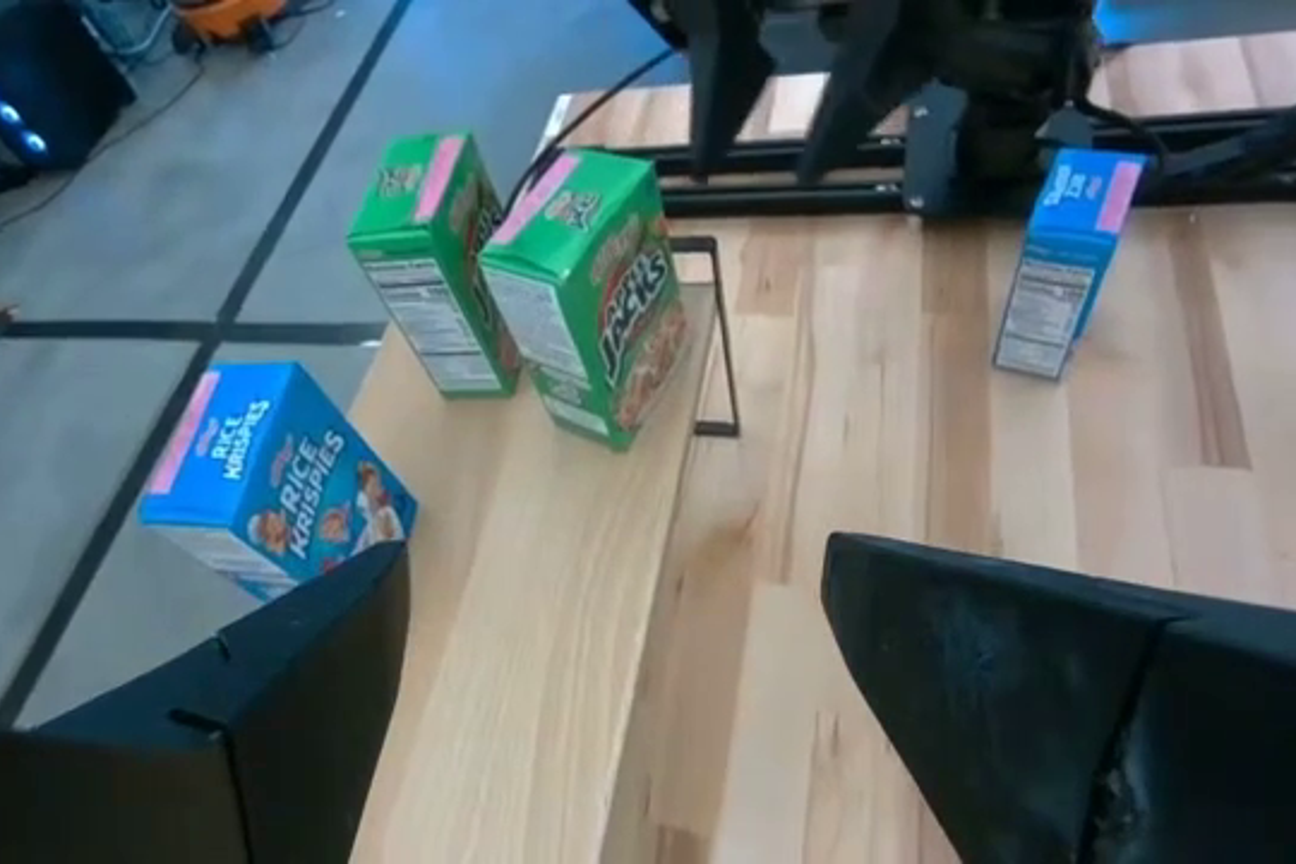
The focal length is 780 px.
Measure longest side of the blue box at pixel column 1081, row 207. roughly 13.7cm
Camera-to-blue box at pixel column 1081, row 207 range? roughly 41.8cm
